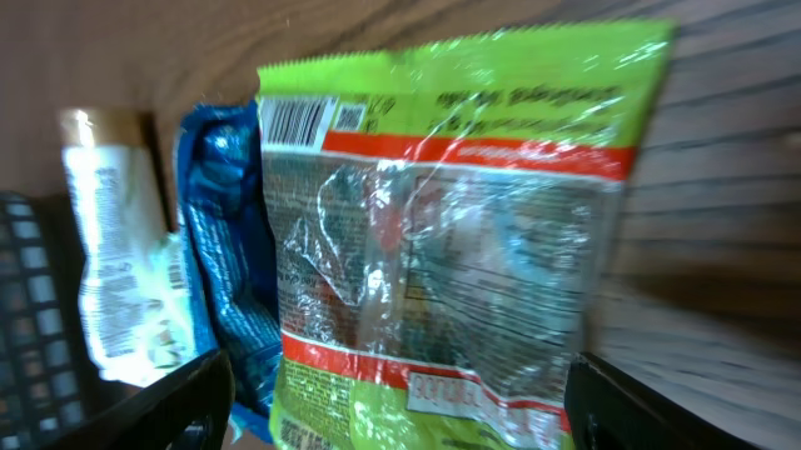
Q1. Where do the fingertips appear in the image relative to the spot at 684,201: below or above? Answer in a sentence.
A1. In the image, the fingertips are below the spot at 684,201.

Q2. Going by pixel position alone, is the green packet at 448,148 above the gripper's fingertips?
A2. Yes.

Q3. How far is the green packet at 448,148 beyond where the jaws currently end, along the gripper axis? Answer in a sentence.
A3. The remaining forward travel before the fingers are even with the green packet at 448,148 is 5.2 cm.

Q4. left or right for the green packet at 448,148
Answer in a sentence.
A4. Relative to the end effector, the green packet at 448,148 falls on the right.

